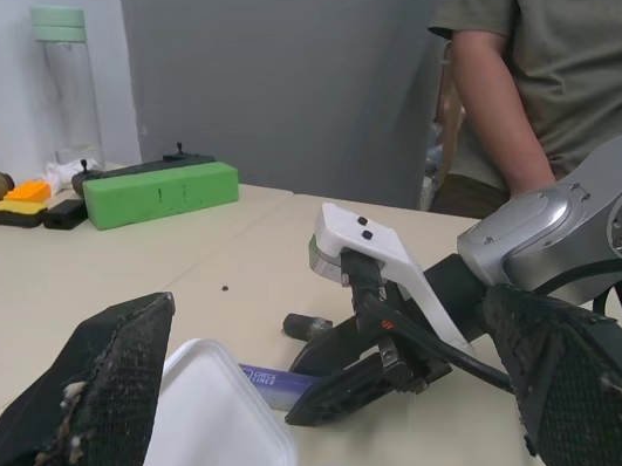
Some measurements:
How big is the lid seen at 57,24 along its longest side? Approximately 6.8 cm.
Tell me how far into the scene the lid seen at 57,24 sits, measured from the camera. 62.1 cm from the camera.
